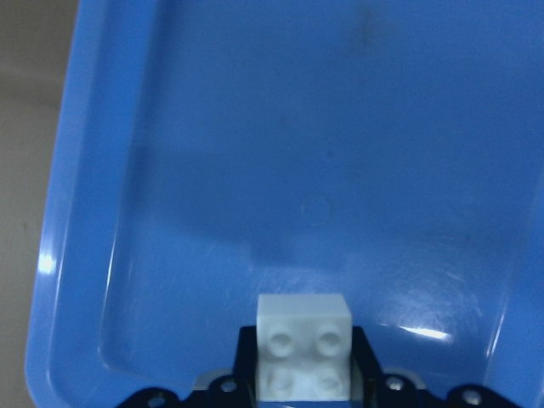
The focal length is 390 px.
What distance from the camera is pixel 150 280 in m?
0.22

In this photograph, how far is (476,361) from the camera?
209mm

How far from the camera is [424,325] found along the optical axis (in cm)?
20.9

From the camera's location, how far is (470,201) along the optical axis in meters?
0.20

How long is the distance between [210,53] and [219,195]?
73 mm

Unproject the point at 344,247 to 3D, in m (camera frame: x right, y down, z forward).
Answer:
(0.037, 0.022, 0.207)

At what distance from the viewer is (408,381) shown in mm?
114

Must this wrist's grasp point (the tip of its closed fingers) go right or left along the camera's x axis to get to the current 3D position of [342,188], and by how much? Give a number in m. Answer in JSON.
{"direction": "right", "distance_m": 0.023}

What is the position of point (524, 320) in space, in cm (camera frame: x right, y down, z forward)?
(12.1, 5.6, 19.0)

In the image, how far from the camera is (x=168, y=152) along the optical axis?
209 mm

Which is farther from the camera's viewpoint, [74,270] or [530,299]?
[74,270]

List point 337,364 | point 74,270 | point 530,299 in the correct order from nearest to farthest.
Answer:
point 337,364
point 530,299
point 74,270

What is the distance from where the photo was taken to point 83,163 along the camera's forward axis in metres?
0.20

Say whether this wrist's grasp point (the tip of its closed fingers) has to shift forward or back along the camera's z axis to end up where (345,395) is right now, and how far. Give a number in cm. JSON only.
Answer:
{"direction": "back", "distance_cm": 2.4}

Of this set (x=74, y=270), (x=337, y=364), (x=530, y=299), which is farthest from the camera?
(x=74, y=270)

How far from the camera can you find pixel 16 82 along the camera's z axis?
21.2cm

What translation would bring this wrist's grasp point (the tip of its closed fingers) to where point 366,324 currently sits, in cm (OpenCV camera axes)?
(3.7, 0.6, 5.1)

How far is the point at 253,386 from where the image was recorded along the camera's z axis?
0.409ft

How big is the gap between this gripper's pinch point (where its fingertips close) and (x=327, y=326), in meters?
0.03

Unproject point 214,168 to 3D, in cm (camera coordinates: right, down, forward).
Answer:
(-3.1, -2.0, 20.8)

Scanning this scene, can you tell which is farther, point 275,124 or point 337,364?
point 275,124

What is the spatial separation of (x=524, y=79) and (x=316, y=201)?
11.7 cm

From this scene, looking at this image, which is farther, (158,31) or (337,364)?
(158,31)

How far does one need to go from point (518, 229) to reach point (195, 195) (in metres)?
0.17

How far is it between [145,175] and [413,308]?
159mm

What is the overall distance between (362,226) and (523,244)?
0.08m
